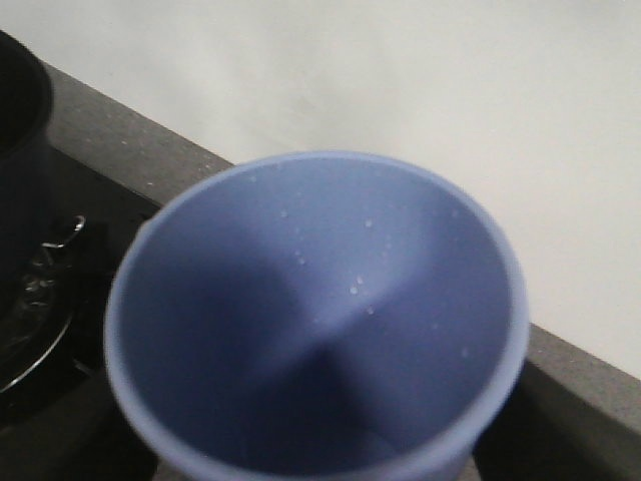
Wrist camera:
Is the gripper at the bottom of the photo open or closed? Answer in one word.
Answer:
Open
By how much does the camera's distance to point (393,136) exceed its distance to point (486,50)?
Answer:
6.4 cm.
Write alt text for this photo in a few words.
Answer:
Blue cup with water droplets beside a stove
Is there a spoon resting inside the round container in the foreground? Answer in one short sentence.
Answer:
No, there is no spoon in it.
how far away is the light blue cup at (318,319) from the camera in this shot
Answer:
13.7 cm.
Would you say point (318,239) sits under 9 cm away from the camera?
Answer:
Nope.
